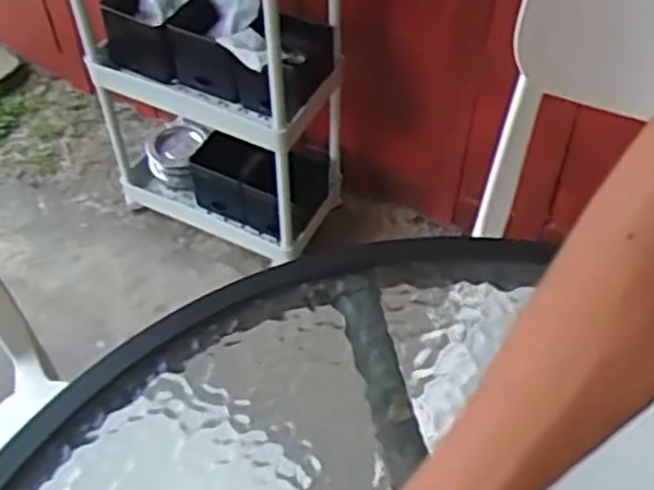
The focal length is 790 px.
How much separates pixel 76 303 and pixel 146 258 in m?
0.139

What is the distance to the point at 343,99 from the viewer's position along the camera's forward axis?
4.200ft

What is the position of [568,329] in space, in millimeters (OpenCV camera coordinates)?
(90, 31, 290)

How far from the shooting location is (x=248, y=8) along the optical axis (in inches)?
46.36

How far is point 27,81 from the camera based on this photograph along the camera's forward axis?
172.3 centimetres

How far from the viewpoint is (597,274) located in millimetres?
281

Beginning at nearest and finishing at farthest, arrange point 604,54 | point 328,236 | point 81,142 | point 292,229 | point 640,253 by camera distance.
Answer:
point 640,253, point 604,54, point 292,229, point 328,236, point 81,142

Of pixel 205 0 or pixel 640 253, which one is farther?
pixel 205 0

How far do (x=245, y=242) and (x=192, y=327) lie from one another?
0.910 metres

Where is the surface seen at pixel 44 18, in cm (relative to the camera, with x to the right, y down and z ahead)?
(-58.4, -47.2, 165.9)

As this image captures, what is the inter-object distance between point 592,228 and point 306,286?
256 millimetres

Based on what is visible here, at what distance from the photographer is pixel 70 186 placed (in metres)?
1.535

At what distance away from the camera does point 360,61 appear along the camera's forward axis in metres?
1.197

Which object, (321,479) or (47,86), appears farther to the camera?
(47,86)

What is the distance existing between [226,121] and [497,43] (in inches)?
16.27

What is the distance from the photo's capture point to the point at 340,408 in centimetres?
45.6

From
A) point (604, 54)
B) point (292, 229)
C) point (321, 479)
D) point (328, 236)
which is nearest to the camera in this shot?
point (321, 479)

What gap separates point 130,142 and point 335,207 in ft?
1.578

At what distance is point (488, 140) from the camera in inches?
49.78

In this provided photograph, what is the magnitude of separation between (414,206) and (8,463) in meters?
1.059

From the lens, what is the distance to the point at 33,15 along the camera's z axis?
164.9 cm

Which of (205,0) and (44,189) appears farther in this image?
(44,189)

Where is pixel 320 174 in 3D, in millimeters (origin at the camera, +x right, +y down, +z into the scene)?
(-11, -124, 1372)
